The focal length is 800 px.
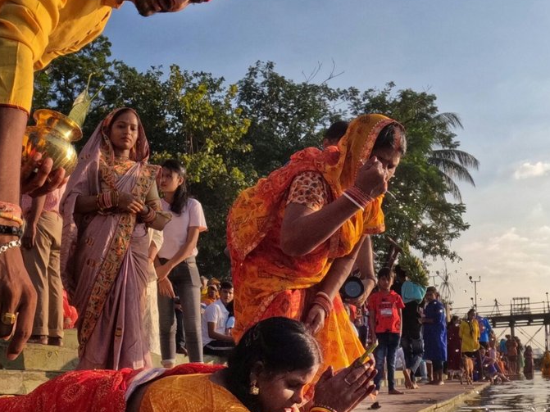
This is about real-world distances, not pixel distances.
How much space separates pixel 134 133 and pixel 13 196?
127 inches

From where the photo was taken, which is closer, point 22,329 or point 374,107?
point 22,329

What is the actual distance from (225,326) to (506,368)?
839 inches

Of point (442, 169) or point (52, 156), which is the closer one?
point (52, 156)

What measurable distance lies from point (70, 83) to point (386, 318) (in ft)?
31.9

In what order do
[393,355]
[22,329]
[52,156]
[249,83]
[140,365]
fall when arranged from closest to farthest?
[22,329], [52,156], [140,365], [393,355], [249,83]

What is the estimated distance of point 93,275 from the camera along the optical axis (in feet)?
14.8

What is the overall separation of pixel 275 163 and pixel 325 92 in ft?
12.3

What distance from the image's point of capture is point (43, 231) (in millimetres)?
4952

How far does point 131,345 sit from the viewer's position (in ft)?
14.6

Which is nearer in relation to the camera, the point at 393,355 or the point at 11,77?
the point at 11,77

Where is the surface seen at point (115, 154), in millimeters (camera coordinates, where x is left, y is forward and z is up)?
(982, 4839, 315)

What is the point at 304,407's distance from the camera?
3030mm

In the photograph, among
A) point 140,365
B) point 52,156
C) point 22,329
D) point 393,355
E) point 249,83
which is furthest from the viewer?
point 249,83

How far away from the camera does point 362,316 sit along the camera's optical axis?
37.1 feet

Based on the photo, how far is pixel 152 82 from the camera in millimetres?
18704

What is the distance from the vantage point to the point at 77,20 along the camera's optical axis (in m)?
2.14

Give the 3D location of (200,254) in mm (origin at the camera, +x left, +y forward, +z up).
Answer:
(1896, 19938, -1225)

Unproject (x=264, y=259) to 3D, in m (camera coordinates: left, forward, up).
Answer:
(0.06, 3.89, -0.26)

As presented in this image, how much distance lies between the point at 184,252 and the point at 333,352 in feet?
8.57

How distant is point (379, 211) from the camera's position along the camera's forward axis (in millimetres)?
4140

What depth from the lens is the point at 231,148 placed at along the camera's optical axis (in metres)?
18.8

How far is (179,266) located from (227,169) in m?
11.7
